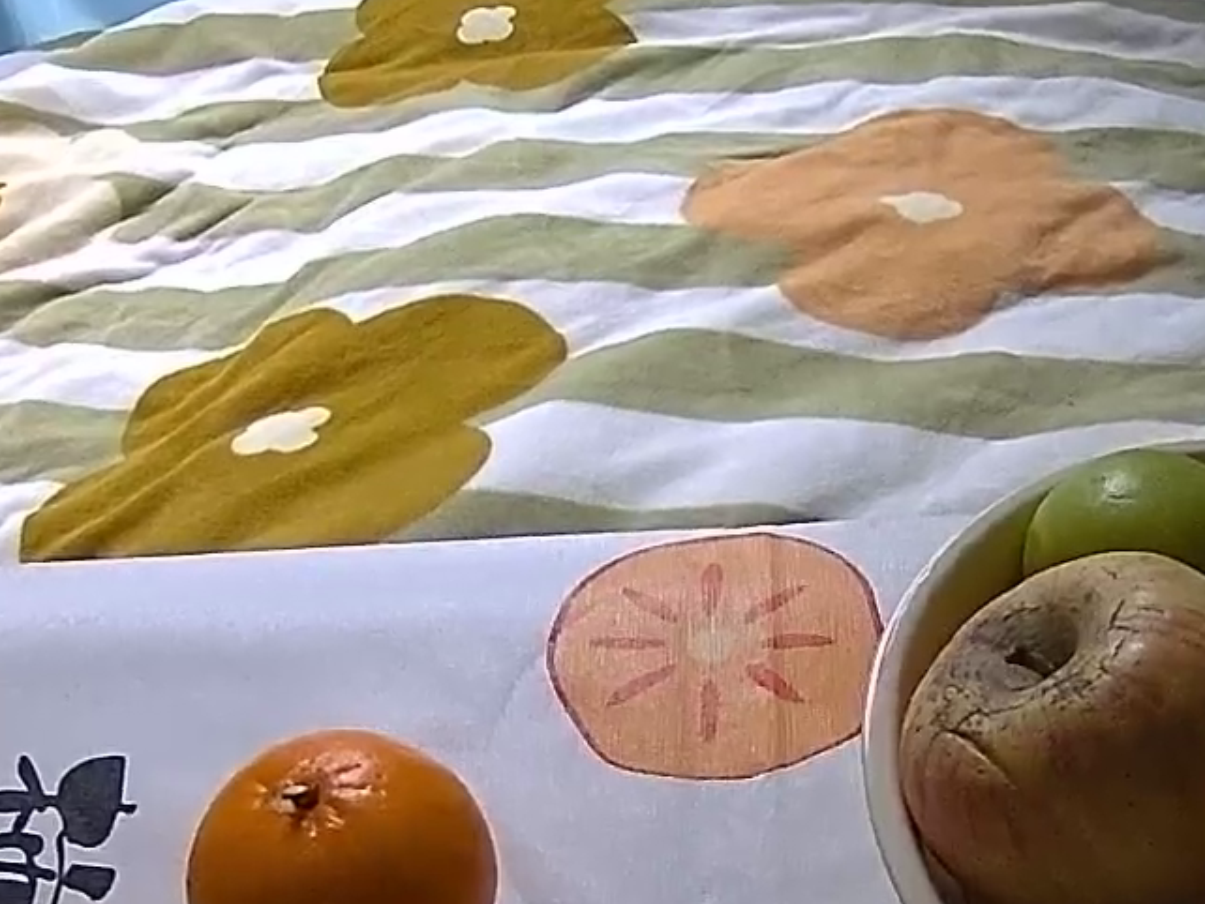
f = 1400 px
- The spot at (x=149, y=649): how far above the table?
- 0 millimeters
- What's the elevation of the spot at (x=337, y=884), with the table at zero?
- 41 millimeters
